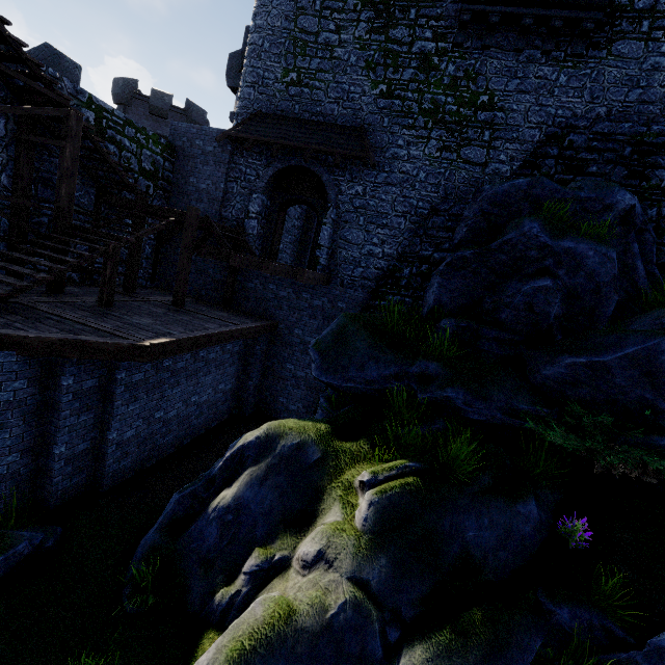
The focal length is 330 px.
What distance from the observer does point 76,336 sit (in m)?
6.49

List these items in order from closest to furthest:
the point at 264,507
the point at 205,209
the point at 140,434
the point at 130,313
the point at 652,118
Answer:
the point at 264,507 < the point at 140,434 < the point at 130,313 < the point at 652,118 < the point at 205,209

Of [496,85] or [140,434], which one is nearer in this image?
[140,434]

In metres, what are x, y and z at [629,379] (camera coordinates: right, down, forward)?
(5.75, 0.92, 6.44)

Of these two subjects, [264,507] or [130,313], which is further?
[130,313]

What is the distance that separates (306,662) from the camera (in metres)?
4.18

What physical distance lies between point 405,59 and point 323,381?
38.3ft

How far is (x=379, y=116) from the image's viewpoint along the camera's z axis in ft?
39.6

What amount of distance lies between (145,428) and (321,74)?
44.2ft

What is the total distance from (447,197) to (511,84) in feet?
13.0

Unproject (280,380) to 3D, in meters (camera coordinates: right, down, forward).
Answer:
(-2.20, 2.03, 13.96)

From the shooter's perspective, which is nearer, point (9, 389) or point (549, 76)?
point (9, 389)

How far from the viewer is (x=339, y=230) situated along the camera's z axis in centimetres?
1284

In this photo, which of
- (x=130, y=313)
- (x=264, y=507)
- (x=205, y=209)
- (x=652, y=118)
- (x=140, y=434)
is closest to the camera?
(x=264, y=507)

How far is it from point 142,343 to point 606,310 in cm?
1045

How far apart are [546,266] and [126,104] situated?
108ft

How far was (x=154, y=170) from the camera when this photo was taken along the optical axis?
13.3 meters

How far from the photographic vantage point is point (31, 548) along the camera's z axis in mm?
5715

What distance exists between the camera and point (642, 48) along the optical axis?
33.0 ft

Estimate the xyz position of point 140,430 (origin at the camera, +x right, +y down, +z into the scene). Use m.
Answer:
(-4.95, 2.54, 8.59)

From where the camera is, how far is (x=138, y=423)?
8.44m

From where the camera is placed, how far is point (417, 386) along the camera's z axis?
24.1 feet

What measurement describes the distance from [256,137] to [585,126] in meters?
11.0
